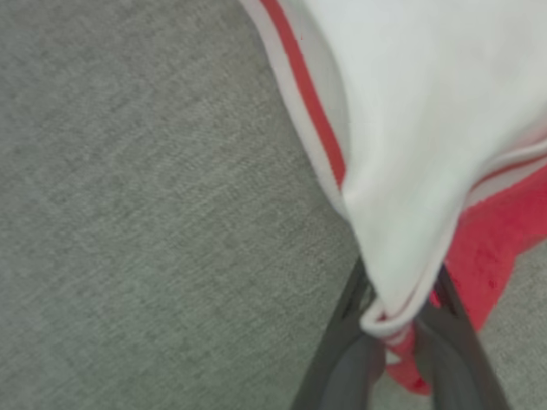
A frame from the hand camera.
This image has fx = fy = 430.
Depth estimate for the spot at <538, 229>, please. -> 100 mm
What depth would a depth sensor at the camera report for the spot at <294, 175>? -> 109 mm
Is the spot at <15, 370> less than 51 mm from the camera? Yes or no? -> No
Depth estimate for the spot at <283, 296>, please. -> 111 mm
